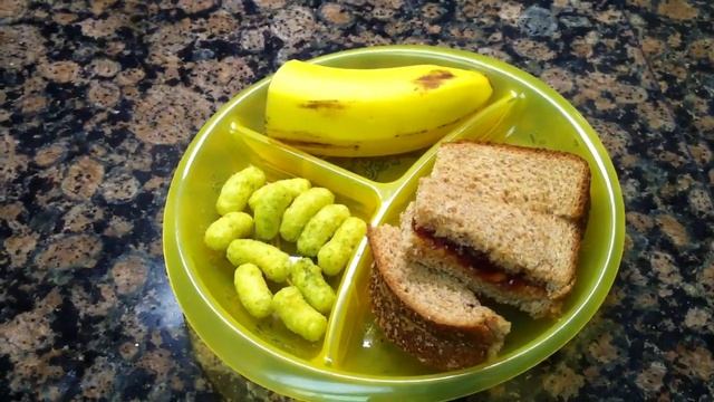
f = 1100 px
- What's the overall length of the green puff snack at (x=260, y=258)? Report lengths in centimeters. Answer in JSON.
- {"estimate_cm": 2.8}
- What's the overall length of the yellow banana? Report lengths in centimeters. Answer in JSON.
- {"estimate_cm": 10.5}
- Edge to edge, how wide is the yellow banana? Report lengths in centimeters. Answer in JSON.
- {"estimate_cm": 4.0}
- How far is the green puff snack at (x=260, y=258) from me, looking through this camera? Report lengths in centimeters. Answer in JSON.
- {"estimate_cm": 48.2}
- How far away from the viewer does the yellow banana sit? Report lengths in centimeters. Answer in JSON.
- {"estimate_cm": 51.0}
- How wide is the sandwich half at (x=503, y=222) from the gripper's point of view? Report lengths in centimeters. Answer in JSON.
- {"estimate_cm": 6.5}
